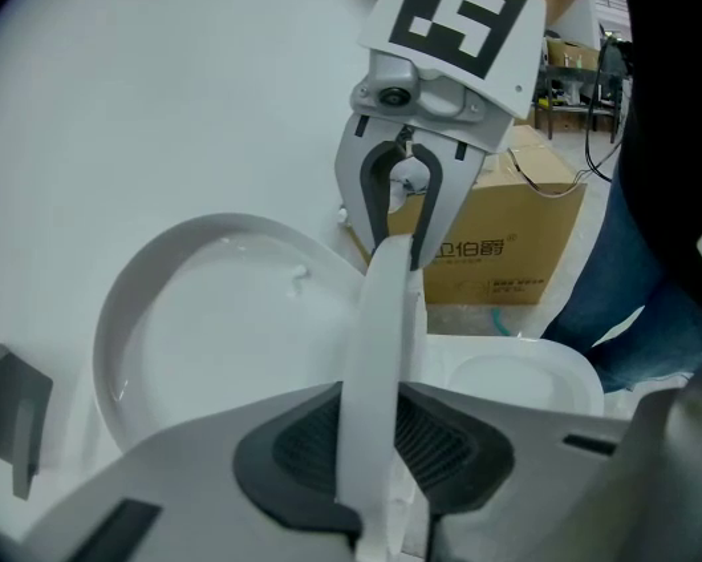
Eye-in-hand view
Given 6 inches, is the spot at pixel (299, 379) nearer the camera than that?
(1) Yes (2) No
2

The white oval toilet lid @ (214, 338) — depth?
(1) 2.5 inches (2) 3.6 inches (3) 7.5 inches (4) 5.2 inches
3

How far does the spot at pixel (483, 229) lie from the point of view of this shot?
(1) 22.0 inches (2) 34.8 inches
1

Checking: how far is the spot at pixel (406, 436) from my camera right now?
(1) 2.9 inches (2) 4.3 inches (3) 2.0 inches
1

